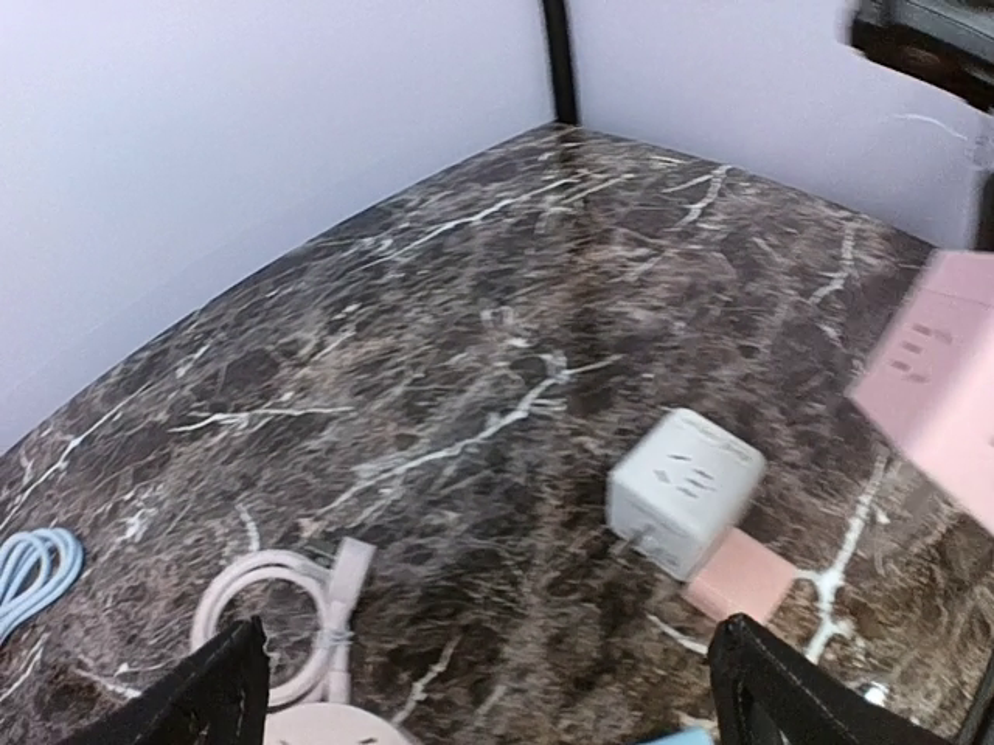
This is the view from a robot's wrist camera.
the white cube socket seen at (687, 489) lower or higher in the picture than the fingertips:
higher
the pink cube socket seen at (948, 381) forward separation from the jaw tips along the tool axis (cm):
2.3
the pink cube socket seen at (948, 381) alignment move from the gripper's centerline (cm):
right by 10.8, then up by 4.8
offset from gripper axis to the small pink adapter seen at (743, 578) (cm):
right by 11.7, then down by 8.7
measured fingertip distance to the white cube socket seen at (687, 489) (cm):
15.8
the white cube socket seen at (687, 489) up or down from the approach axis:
down
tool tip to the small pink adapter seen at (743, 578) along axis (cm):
9.7
